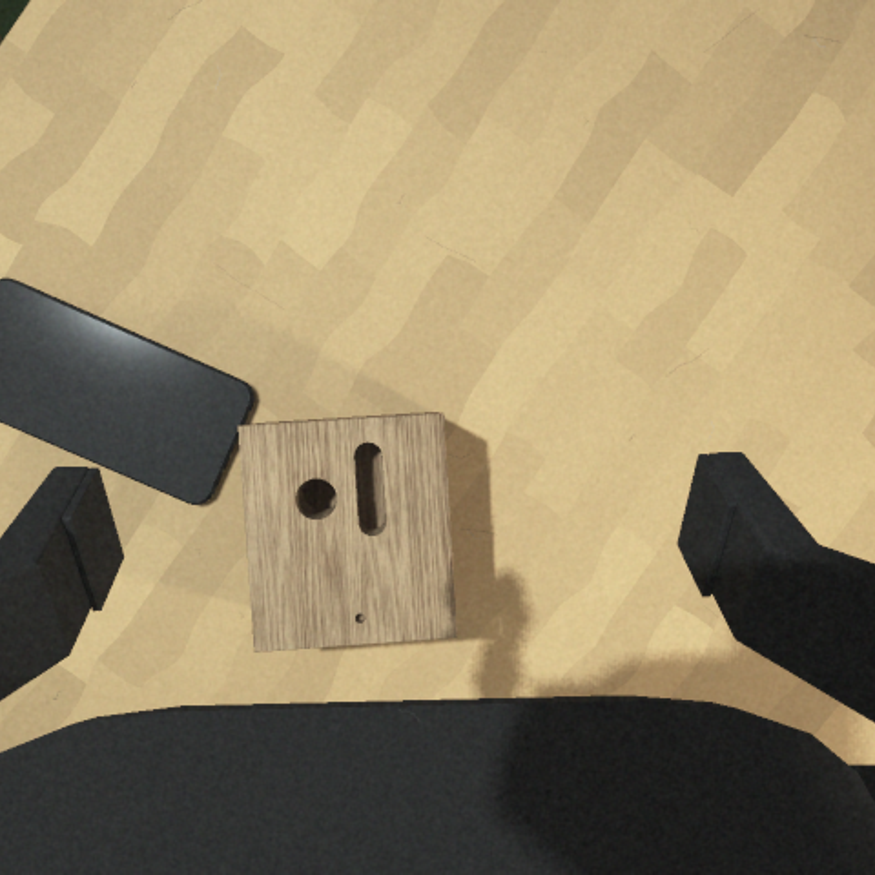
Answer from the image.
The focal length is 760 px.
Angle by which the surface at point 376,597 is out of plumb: 90 degrees
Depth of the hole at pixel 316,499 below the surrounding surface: 35 mm
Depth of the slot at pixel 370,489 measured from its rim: 21 mm
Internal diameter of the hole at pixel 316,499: 19 mm
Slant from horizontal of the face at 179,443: 0 degrees
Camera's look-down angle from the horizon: 85 degrees
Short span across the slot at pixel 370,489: 13 mm
